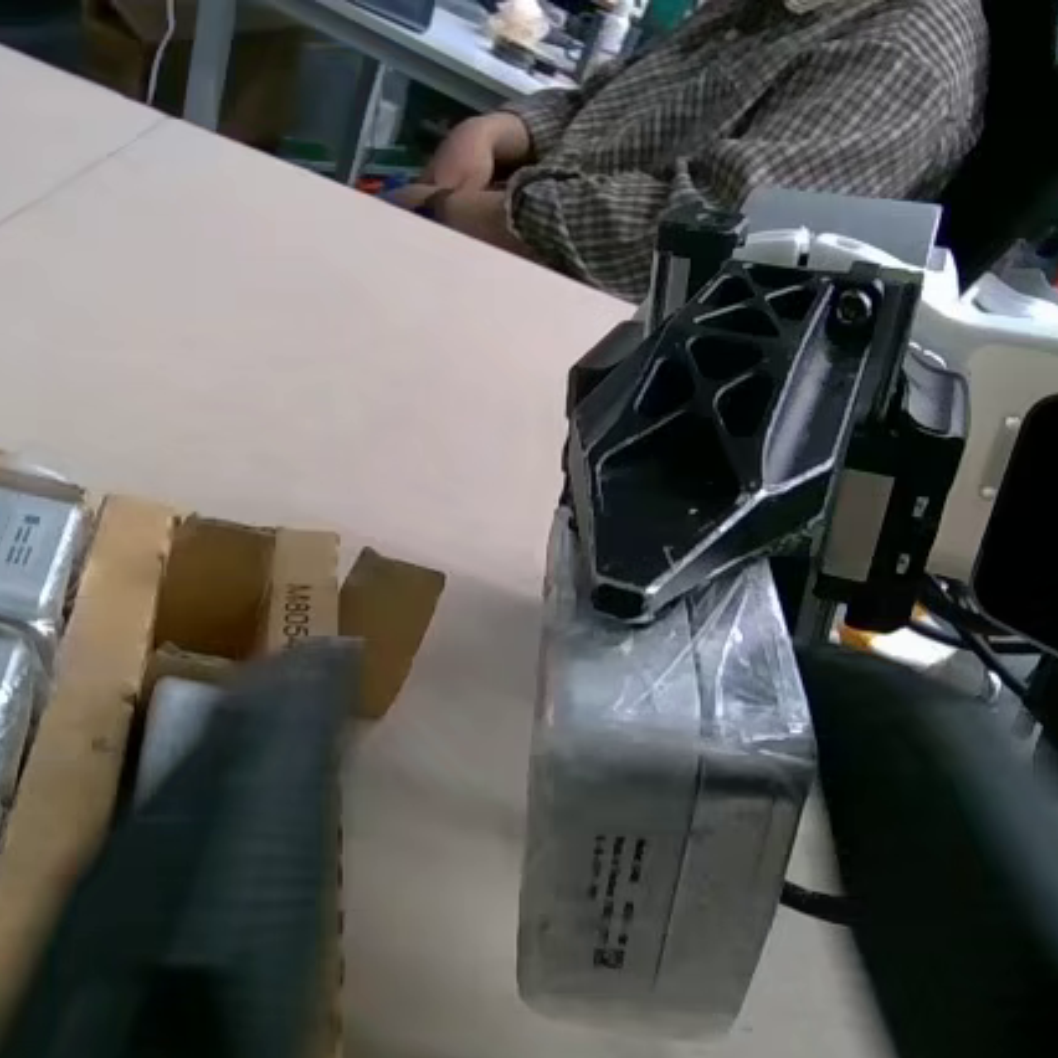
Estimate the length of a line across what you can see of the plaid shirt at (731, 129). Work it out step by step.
Physical span: about 44.7 cm
Edges: (510, 206), (986, 42)
Apparent span = sqrt((986 - 510)^2 + (206 - 42)^2) = 503 px
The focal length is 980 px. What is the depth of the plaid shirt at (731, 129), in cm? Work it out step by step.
Depth = focal length * physical span / apparent span = 980 * 44.7 / 503 = 87.1 cm
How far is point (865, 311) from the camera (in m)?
0.126
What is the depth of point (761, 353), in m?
0.117
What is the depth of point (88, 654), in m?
0.194
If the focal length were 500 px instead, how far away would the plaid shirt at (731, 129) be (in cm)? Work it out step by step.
Depth = focal length * physical span / apparent span = 500 * 44.7 / 503 = 44.4 cm
